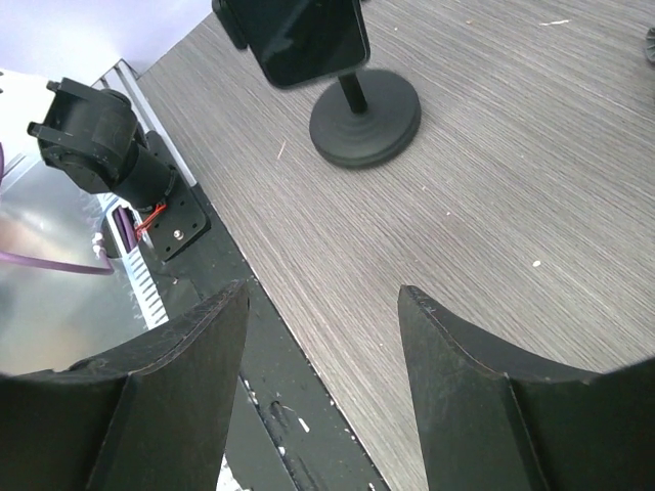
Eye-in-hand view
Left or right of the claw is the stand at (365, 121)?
Right, judging by the image.
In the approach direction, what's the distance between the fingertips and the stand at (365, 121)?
26.0 cm or so.
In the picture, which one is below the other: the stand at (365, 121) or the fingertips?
The fingertips appear below the stand at (365, 121) in the picture.
